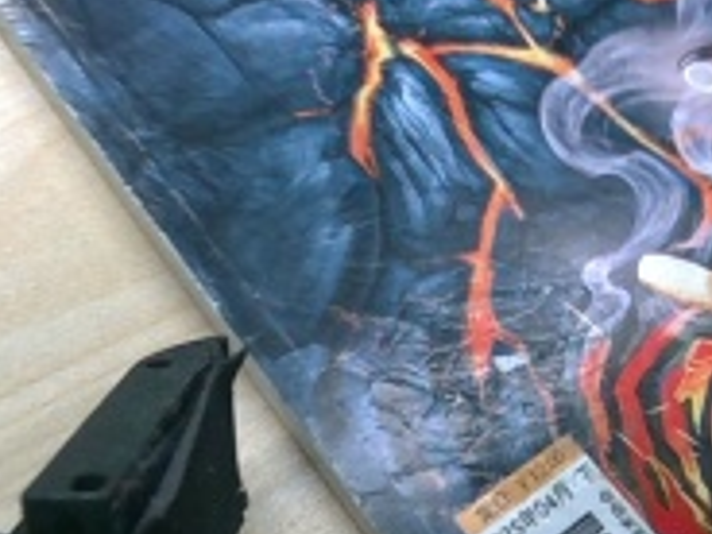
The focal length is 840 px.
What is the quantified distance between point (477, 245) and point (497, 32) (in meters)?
0.05

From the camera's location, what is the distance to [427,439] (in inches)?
4.36

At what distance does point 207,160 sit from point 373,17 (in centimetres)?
4.0

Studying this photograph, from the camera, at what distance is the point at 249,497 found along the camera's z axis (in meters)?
0.11

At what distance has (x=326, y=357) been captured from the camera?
0.10 m

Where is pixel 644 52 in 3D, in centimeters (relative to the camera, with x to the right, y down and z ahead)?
(5.2, -3.9, 15.2)

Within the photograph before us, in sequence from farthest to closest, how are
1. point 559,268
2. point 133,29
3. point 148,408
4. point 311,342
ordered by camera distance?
1. point 133,29
2. point 559,268
3. point 311,342
4. point 148,408

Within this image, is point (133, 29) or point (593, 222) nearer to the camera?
point (593, 222)

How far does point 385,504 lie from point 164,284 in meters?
0.05

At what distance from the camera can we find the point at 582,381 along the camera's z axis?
114 mm

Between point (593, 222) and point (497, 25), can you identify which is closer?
point (593, 222)

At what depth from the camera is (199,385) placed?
0.279 feet

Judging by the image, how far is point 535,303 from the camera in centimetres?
11.5

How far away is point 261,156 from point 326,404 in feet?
0.15

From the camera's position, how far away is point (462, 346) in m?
0.10

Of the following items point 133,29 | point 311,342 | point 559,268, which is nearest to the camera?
point 311,342

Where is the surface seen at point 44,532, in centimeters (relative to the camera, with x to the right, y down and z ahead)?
(-2.4, 2.0, 6.4)

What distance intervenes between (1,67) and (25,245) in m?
0.04

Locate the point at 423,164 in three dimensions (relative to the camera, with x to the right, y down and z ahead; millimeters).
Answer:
(11, -16, 136)

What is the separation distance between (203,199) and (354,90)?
0.106 ft

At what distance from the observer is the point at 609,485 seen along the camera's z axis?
0.10 metres

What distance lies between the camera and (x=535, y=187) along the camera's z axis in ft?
0.44

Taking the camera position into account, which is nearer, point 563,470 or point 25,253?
point 563,470
